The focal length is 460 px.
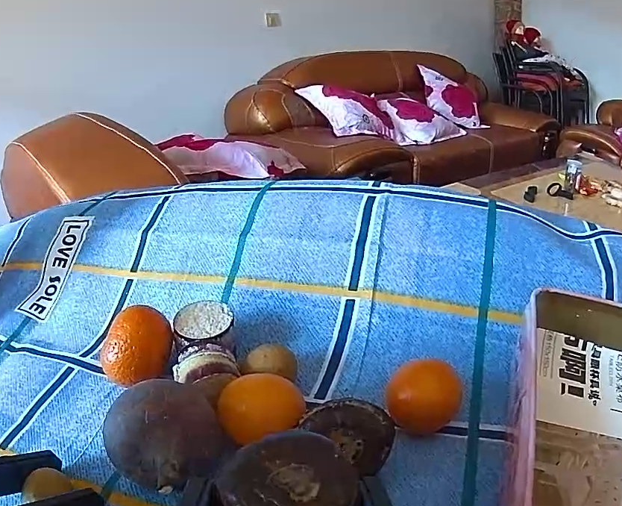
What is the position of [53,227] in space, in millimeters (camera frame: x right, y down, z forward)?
(-221, -34, 357)

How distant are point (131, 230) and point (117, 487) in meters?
0.206

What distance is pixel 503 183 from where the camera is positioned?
5.131 ft

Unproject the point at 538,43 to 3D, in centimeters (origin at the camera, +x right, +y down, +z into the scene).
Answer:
(194.2, -194.5, 336.6)

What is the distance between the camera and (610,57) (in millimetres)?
3048

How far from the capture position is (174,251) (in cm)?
31.5

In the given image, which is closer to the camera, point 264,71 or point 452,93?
point 264,71

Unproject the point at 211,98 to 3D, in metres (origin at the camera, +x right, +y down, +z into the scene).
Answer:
(-0.522, -0.874, 2.404)

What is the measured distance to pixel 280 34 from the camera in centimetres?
253.6

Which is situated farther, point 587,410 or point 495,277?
point 495,277

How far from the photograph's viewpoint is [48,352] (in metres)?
0.269

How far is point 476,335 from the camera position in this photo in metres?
0.250

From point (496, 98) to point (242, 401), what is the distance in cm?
413.2

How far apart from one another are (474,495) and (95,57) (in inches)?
92.71

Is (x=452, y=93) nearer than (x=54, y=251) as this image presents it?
No

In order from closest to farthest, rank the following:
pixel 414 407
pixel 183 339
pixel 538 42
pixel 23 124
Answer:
1. pixel 414 407
2. pixel 183 339
3. pixel 23 124
4. pixel 538 42

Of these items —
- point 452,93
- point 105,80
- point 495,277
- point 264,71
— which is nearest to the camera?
point 495,277

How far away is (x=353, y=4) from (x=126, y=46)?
151.4 cm

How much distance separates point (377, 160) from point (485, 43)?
2630 mm

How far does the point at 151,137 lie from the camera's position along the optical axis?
2259 millimetres

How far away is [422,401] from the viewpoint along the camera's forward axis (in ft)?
0.620

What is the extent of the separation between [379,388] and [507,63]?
13.021 feet

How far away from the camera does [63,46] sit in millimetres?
1817
